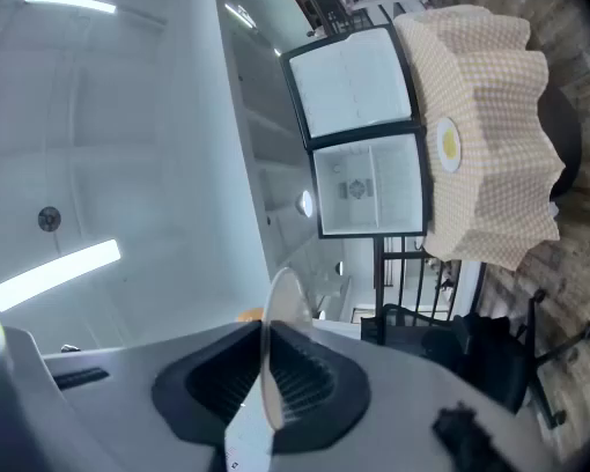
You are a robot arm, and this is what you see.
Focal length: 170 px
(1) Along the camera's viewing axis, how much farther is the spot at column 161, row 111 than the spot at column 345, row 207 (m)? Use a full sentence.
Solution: Relative to the camera, the spot at column 161, row 111 is deeper than the spot at column 345, row 207 by 1.01 metres.
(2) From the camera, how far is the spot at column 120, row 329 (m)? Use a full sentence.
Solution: The distance between the lens and the spot at column 120, row 329 is 1.44 metres.
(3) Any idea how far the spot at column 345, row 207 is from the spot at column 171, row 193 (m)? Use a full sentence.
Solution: As the crow flies, the spot at column 345, row 207 to the spot at column 171, row 193 is 2.65 metres.
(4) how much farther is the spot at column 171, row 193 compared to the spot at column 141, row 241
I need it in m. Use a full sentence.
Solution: The spot at column 171, row 193 is farther from the camera than the spot at column 141, row 241 by 0.45 metres.
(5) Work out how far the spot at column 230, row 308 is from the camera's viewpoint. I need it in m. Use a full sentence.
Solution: The estimated depth of the spot at column 230, row 308 from the camera is 2.52 metres.
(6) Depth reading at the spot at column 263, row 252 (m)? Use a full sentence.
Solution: The spot at column 263, row 252 lies at roughly 1.96 metres from the camera.
